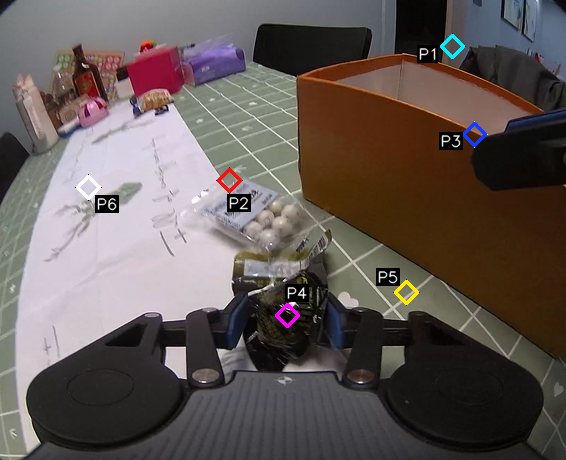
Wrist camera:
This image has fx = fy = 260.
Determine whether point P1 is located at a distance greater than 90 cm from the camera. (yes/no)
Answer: yes
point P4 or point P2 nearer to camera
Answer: point P4
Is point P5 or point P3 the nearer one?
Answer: point P3
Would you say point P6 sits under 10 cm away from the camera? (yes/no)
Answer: no
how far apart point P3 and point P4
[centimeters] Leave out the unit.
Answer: 13.7
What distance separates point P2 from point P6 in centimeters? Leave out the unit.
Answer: 23.6
